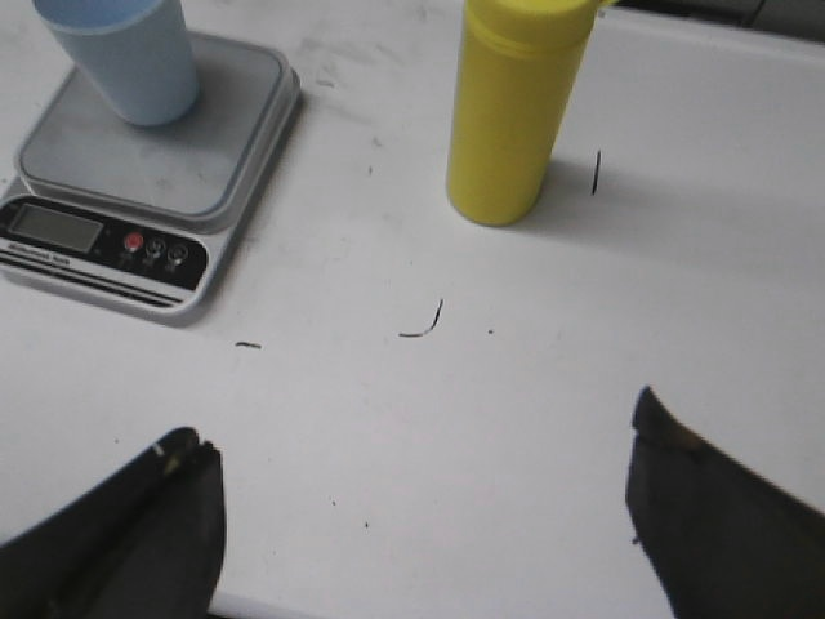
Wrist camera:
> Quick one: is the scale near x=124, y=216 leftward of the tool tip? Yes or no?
yes
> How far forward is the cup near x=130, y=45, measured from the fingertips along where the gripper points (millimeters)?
265 millimeters
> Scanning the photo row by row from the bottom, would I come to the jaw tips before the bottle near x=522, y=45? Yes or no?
yes
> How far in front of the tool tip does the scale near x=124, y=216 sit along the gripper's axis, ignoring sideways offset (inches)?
11.4 inches
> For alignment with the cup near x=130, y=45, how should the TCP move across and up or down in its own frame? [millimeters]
152 millimeters to the left; 75 millimeters up
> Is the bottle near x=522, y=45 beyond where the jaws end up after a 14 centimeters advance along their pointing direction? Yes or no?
yes
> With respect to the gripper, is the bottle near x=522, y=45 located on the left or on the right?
right
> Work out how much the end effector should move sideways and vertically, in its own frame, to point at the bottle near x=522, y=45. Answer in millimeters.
46 millimeters to the right; 75 millimeters up
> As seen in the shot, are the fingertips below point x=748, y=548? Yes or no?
no
